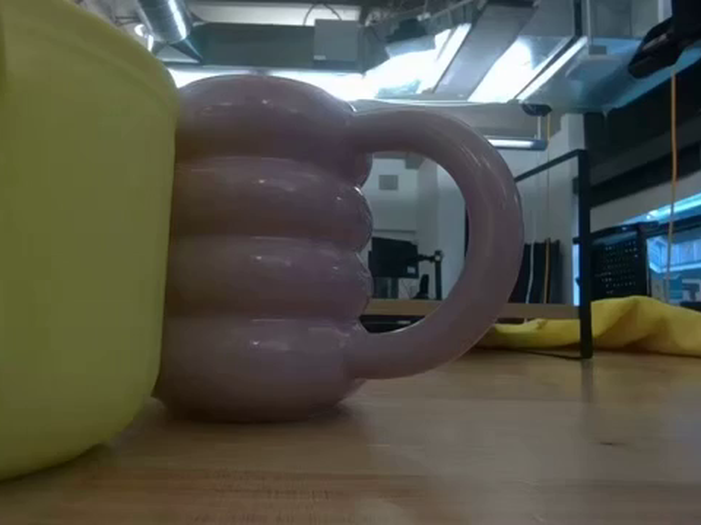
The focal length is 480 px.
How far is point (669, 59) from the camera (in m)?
0.415
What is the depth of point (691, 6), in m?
0.371
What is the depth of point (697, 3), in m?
0.370
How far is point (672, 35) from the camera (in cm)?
39.4
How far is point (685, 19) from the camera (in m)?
0.379
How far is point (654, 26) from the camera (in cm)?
45.2
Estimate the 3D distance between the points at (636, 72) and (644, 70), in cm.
0.8
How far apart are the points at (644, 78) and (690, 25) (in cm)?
6.6
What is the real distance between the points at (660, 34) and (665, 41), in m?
0.033
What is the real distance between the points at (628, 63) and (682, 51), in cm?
4.0
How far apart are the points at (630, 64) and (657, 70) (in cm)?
2.3
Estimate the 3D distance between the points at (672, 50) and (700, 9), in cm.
5.9
